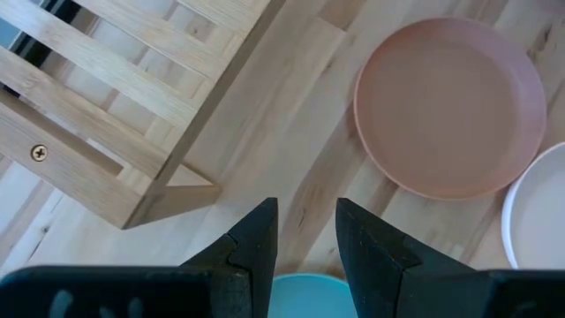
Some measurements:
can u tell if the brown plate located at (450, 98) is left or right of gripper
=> right
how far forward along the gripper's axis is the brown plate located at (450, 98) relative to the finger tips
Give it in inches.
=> 8 inches
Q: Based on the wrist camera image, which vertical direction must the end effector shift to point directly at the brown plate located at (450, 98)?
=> up
